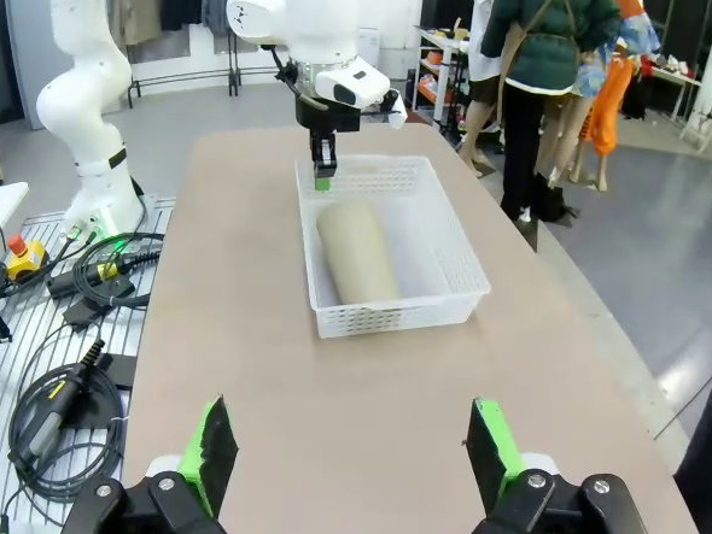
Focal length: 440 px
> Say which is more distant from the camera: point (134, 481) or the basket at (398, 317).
The basket at (398, 317)
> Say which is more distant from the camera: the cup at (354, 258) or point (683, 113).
Point (683, 113)
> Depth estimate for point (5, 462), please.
47.2 cm
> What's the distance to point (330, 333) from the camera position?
51.4 cm
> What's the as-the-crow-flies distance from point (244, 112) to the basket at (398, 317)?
323.6 cm
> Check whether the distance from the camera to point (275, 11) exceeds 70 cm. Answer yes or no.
No
